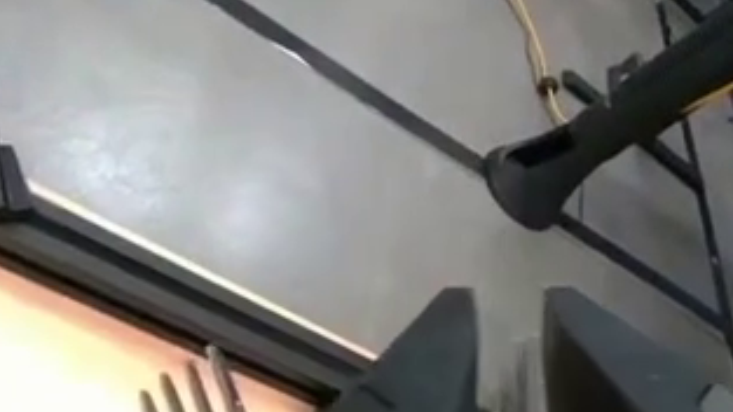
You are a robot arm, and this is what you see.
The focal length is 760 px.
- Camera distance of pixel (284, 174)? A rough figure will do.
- The depth is 1.57 m.
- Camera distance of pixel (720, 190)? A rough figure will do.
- The depth is 2.83 m.
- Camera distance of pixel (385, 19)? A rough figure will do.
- The depth is 2.06 m.
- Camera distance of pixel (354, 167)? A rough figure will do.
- The depth is 1.71 m.
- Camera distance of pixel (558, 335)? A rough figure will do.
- The depth is 0.09 m.
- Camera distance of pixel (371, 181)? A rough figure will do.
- The depth is 1.71 m.
